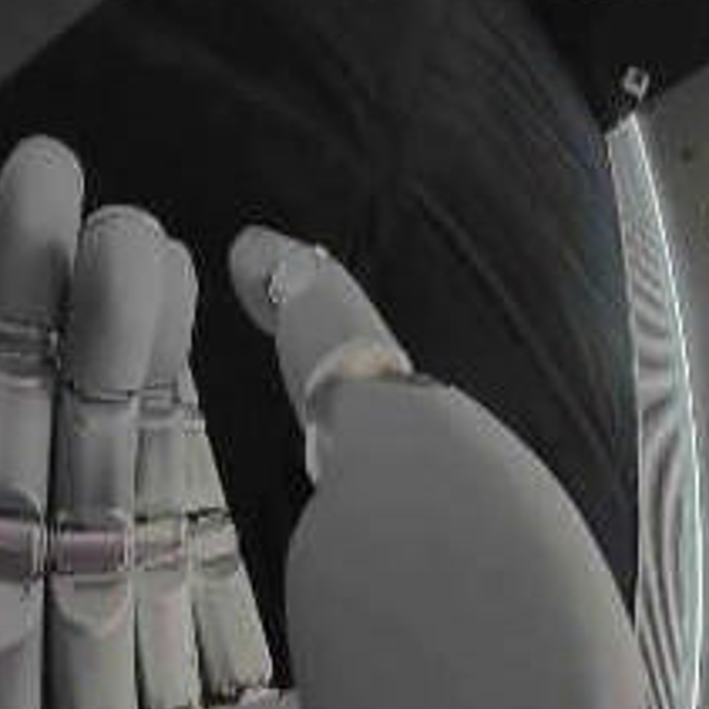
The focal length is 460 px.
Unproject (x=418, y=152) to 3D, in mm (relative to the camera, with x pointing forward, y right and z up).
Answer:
(957, 142, 347)

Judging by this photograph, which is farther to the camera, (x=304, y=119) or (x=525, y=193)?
(x=525, y=193)

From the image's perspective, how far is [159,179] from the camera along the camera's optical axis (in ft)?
1.76

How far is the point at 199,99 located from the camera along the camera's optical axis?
618 mm

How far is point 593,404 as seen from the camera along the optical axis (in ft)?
3.88

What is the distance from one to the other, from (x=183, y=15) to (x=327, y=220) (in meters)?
0.37

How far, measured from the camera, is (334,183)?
758mm

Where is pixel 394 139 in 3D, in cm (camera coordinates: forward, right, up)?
(91.7, 8.9, 35.6)

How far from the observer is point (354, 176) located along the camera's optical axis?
0.80 meters

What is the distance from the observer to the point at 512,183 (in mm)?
1229

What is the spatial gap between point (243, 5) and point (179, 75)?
23.9 centimetres

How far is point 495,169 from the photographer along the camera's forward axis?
1.18 meters

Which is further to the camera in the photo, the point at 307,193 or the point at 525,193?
the point at 525,193

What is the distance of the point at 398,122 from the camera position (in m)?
0.94

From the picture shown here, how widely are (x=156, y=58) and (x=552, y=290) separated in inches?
40.95

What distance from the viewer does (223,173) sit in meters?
0.61

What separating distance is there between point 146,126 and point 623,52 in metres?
2.80

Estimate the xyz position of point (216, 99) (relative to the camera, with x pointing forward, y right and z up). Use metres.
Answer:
(0.639, -0.197, 0.317)

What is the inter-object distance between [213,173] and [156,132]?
0.09 meters

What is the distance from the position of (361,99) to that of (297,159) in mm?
259
